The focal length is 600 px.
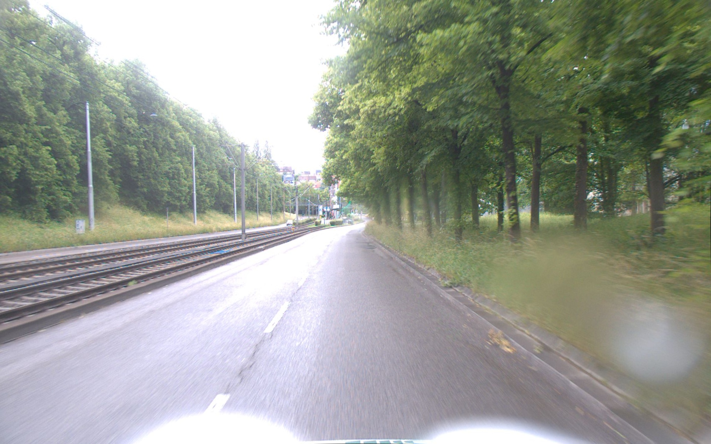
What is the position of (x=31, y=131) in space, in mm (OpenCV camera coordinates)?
(-22949, -5798, 41612)

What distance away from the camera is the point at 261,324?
29.0ft

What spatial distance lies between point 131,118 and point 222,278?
50.8 m

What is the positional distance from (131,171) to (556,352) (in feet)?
211

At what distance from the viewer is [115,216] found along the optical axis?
55.1 m

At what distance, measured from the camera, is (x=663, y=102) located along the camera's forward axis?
1847 centimetres

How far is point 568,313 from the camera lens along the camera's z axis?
6336 mm

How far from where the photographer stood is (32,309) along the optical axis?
9.76 meters

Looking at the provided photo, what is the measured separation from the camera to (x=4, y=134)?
122 feet

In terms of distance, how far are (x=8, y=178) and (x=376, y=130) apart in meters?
29.6

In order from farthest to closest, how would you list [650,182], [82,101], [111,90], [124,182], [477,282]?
[124,182] → [111,90] → [82,101] → [650,182] → [477,282]

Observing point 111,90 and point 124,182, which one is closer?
point 111,90

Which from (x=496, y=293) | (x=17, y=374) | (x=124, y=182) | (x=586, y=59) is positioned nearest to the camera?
(x=17, y=374)

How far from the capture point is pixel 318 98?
23809 mm

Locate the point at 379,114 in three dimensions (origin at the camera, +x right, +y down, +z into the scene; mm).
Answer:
(584, -3224, 19548)

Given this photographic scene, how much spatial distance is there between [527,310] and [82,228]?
42090 millimetres

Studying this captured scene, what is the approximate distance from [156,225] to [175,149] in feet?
45.8

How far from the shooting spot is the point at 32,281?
1479cm

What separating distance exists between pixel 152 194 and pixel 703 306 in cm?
6747

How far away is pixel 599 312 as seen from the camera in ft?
19.3

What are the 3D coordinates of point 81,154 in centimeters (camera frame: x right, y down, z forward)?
(-2360, -510, 5038)

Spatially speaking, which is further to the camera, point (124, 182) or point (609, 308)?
point (124, 182)

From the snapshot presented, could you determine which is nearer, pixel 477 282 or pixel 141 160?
pixel 477 282
